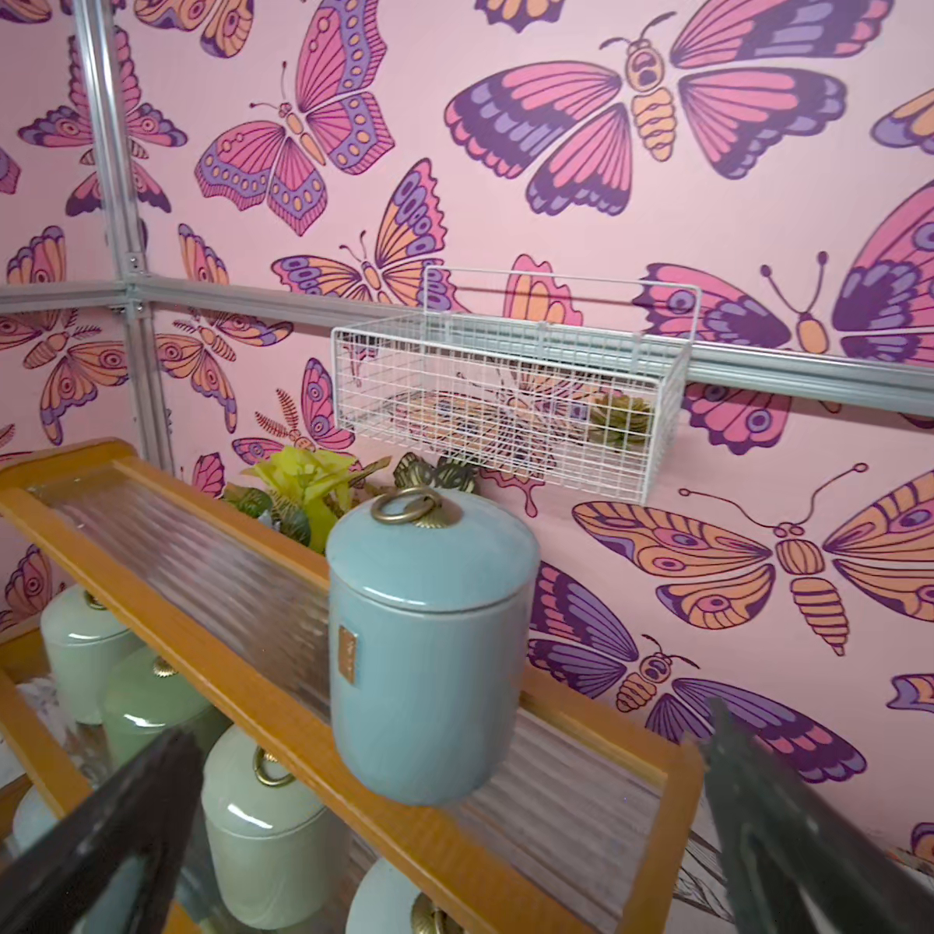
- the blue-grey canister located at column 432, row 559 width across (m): 0.07
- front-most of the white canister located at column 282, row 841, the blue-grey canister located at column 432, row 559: blue-grey canister
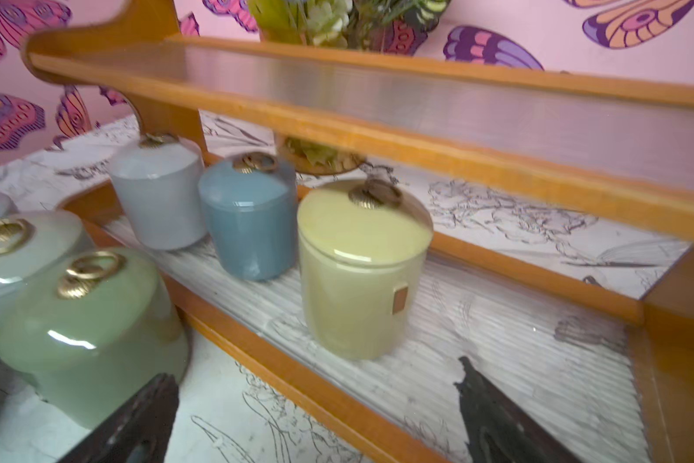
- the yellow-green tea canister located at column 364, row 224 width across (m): 0.07
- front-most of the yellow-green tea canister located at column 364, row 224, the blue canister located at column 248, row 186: yellow-green tea canister
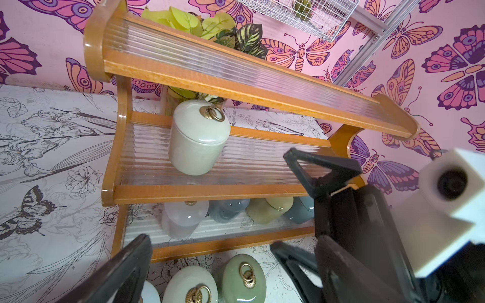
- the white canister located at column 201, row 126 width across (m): 0.07
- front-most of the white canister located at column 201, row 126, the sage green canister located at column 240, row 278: white canister
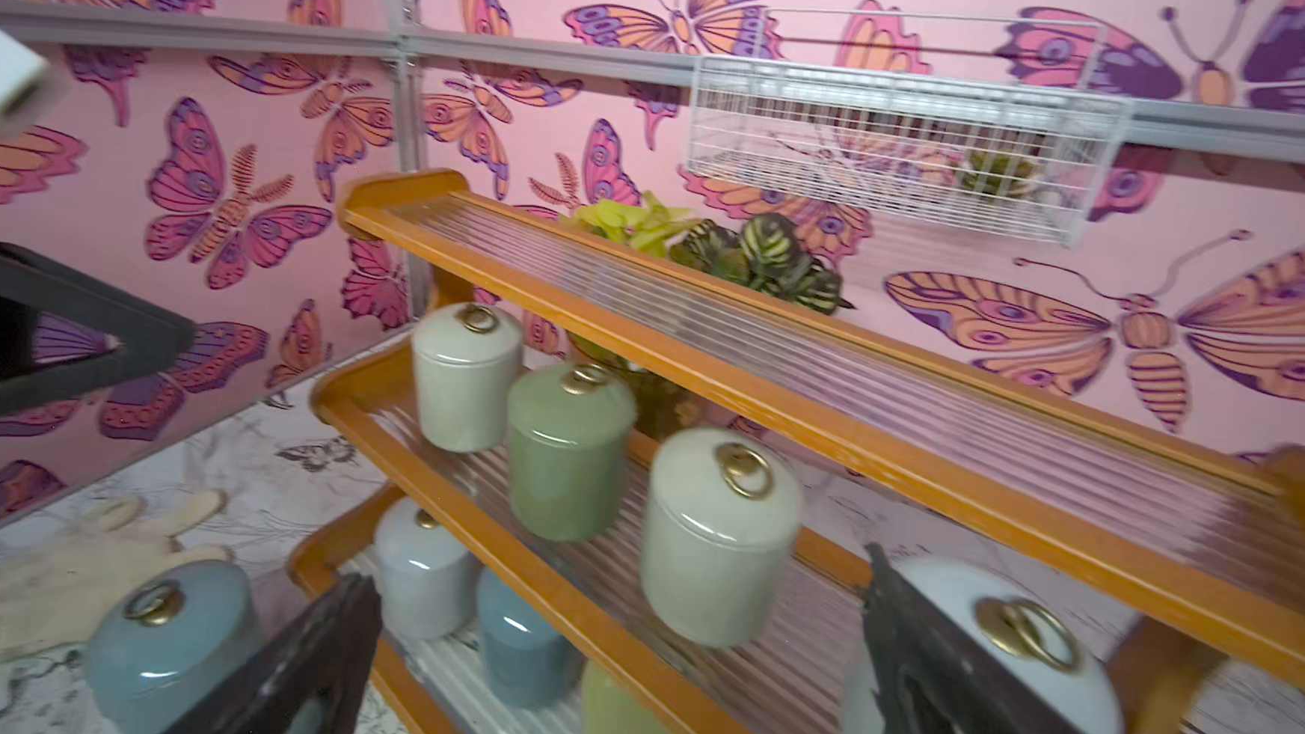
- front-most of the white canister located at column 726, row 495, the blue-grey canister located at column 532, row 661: white canister
